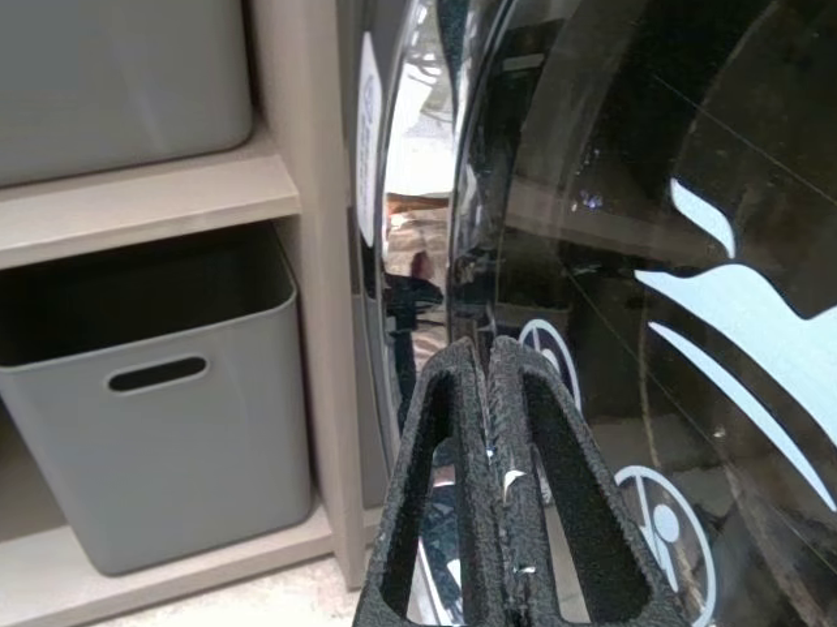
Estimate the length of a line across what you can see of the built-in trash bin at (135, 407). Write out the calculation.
Actual span: about 24.1 cm
Opposite edges: (20, 430), (299, 376)
Span in pixels = sqrt((299 - 20)^2 + (430 - 376)^2) = 284 px
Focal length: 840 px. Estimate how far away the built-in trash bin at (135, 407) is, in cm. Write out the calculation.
Depth = focal length * actual span / span in pixels = 840 * 24.1 / 284 = 71.3 cm
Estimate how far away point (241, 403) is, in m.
0.76
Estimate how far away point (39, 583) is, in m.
0.87
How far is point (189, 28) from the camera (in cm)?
60.2
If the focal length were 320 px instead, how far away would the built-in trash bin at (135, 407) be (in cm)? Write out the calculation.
Depth = focal length * actual span / span in pixels = 320 * 24.1 / 284 = 27.2 cm
